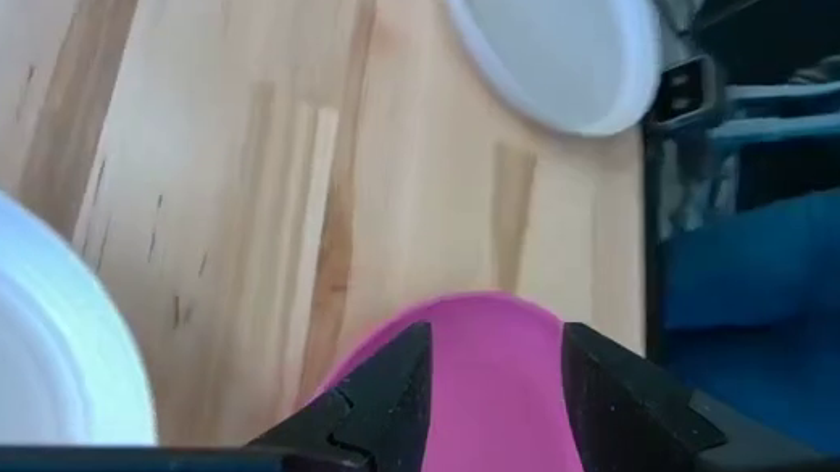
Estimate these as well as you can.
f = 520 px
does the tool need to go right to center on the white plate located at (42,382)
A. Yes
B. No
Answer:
B.
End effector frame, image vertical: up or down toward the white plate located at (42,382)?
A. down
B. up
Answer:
A.
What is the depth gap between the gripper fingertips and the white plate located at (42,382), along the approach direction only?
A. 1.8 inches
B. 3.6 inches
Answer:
A.
